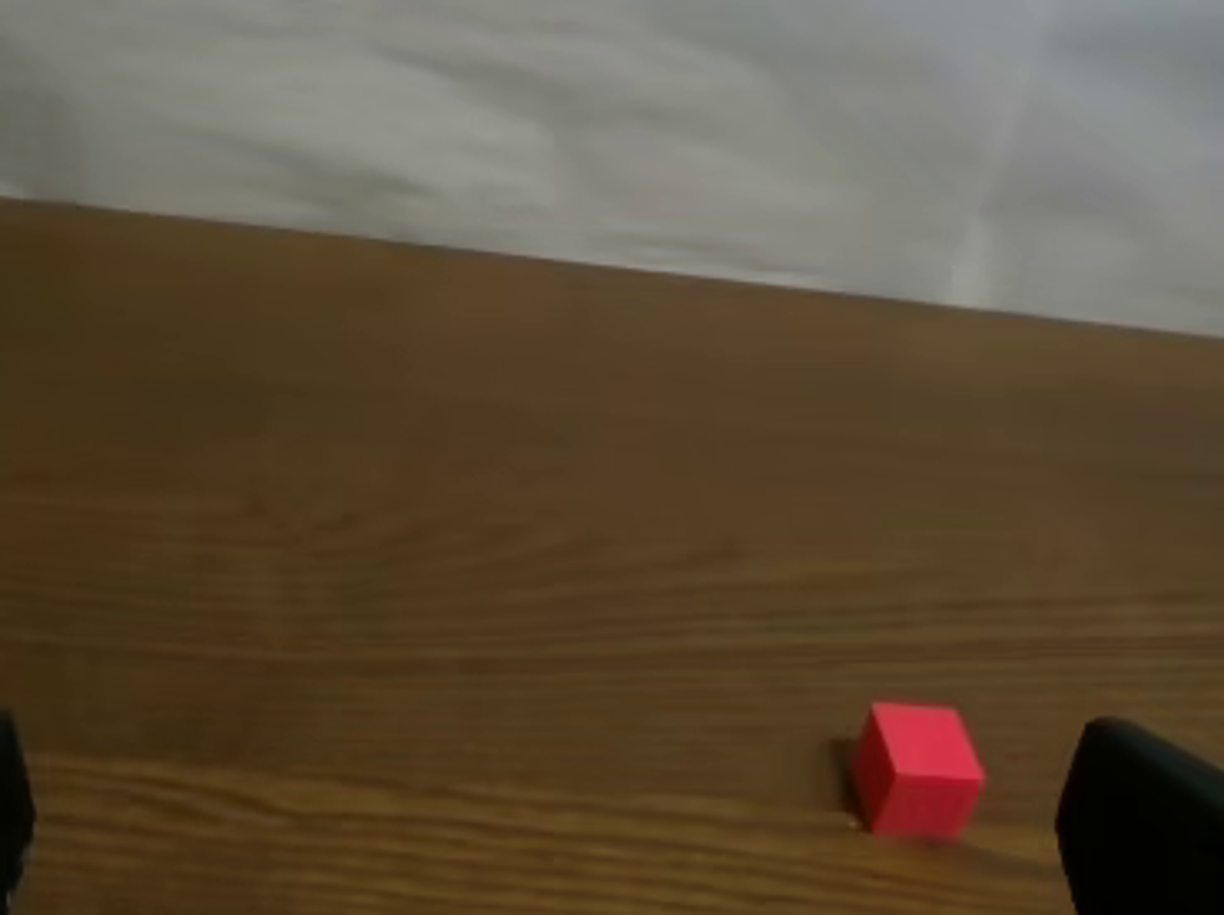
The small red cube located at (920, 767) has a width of 36 millimeters.
